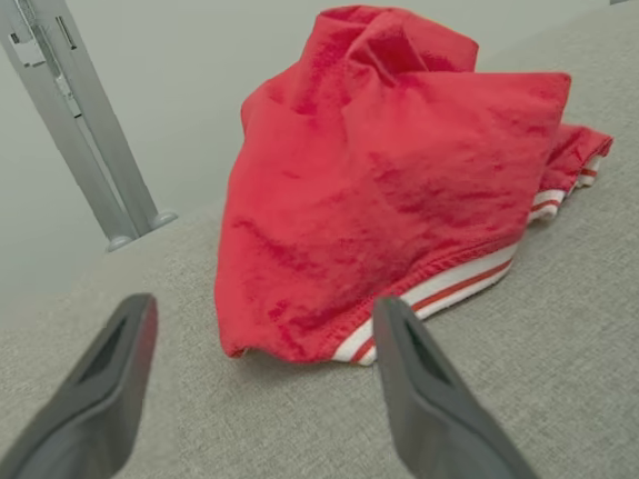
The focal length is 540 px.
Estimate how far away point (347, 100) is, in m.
0.28
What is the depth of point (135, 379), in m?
0.09
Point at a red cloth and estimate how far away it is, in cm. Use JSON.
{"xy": [409, 155], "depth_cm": 23.2}
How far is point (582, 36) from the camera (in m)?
0.48
